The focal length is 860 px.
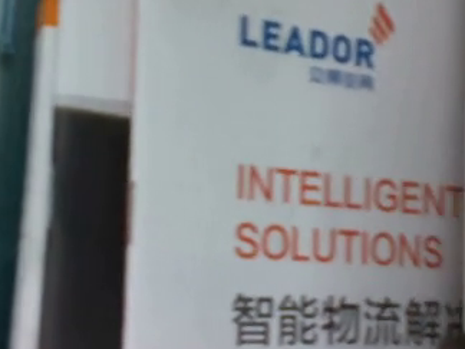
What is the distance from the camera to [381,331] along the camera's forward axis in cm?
18.9

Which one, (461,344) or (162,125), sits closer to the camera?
(461,344)

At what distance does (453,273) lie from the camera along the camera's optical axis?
19.8 cm

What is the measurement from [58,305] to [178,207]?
32mm

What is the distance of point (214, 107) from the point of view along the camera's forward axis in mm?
183

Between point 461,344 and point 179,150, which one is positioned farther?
point 179,150

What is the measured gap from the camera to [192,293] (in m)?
0.176

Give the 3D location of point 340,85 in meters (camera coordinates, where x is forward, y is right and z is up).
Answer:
(0.192, 0.023, 0.019)

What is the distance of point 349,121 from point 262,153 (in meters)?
0.022

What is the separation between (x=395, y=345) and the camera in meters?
0.190

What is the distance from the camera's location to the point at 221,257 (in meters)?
0.179

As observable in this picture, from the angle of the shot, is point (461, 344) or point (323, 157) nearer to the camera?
point (461, 344)

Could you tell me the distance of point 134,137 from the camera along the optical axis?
17.9 cm

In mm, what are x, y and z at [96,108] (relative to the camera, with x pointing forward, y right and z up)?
(182, -29, 14)

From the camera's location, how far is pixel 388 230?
0.631 ft

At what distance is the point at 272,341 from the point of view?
180 millimetres

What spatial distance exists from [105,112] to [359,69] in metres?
0.057

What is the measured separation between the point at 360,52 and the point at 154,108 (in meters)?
0.049

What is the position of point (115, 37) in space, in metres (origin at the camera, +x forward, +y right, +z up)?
(0.185, -0.025, 0.030)
